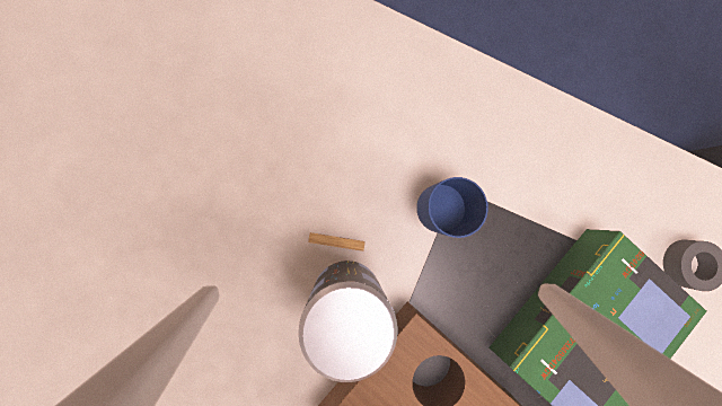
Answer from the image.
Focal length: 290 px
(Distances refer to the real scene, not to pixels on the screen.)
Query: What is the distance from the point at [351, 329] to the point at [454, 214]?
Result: roughly 179 millimetres
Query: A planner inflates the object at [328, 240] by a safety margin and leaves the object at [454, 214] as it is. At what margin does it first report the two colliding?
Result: roughly 66 millimetres
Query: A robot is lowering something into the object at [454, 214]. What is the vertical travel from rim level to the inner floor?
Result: roughly 48 millimetres
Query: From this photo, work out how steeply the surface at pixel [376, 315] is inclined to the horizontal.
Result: roughly 0°
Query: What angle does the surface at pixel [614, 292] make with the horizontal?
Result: roughly 0°
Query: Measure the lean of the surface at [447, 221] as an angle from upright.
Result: roughly 90°
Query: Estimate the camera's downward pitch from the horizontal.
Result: roughly 86°
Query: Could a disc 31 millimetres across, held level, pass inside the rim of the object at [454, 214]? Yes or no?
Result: yes
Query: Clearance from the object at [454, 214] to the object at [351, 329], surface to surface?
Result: roughly 76 millimetres
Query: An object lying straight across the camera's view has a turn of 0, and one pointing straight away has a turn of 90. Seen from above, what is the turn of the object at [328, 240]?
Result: roughly 9°
